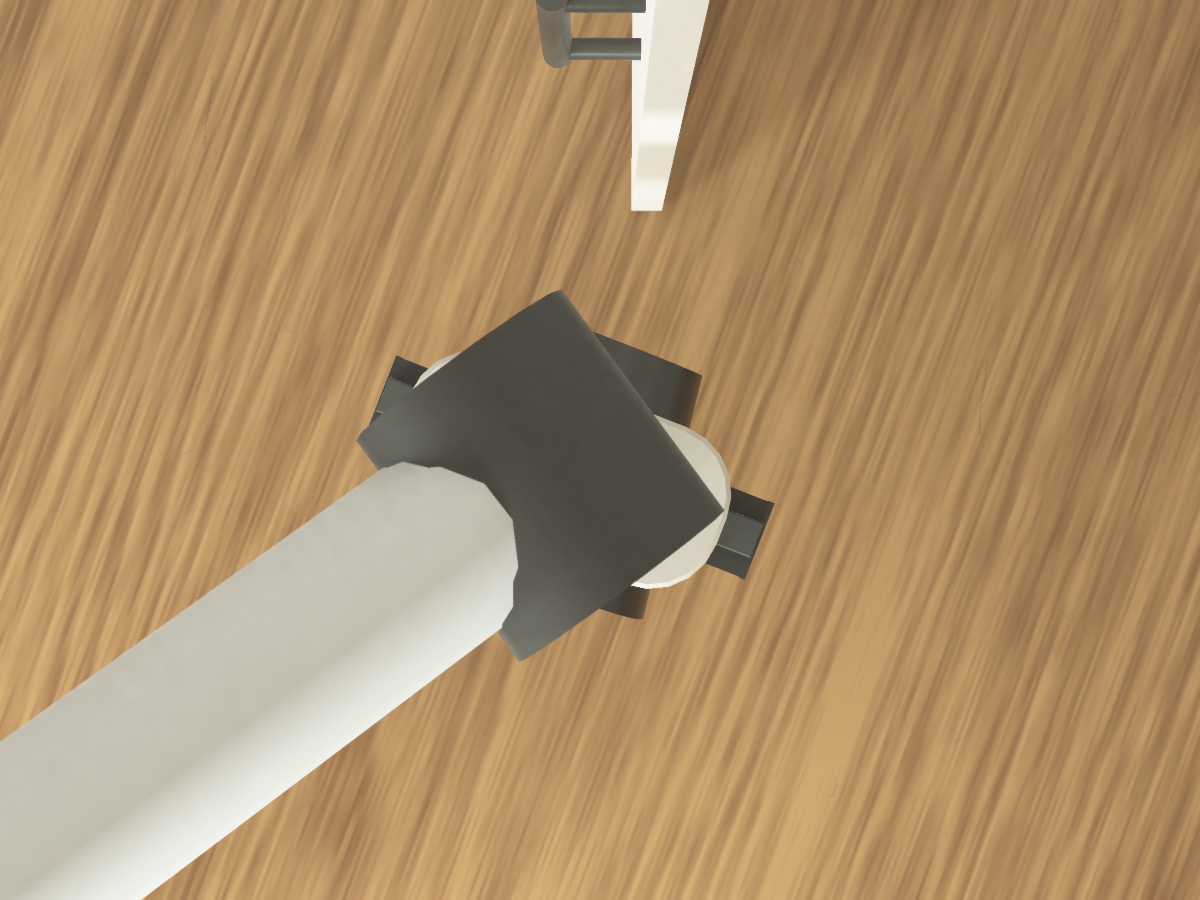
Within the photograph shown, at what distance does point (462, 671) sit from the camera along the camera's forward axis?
123.5cm

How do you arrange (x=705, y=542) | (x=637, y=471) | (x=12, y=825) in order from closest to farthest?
(x=12, y=825), (x=637, y=471), (x=705, y=542)

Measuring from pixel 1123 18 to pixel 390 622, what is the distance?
2.283 feet

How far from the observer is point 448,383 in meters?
0.668

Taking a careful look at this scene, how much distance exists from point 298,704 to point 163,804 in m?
0.040

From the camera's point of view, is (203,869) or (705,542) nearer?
(705,542)

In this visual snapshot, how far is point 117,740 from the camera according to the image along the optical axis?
2.082 feet

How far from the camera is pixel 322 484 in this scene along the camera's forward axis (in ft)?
4.054

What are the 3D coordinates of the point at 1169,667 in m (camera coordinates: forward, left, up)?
(1.235, -0.265, -0.101)

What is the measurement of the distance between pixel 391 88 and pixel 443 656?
0.611m

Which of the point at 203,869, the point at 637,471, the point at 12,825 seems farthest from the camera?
the point at 203,869

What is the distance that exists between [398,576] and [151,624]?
1.966 feet

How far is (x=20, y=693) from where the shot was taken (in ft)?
4.050

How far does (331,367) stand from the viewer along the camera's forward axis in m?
1.236

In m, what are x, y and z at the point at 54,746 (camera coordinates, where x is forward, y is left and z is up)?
(0.634, 0.130, -0.071)

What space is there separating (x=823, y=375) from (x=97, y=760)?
653 mm

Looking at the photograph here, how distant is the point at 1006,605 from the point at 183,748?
66.4 centimetres

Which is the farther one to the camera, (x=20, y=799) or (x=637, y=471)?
(x=637, y=471)

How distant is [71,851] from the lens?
62.6 cm

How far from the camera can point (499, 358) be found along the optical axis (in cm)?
66.9

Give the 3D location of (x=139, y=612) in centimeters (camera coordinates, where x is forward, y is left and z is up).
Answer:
(123.5, 21.4, -7.5)

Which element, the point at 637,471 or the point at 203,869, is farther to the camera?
the point at 203,869

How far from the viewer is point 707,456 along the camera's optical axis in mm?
817
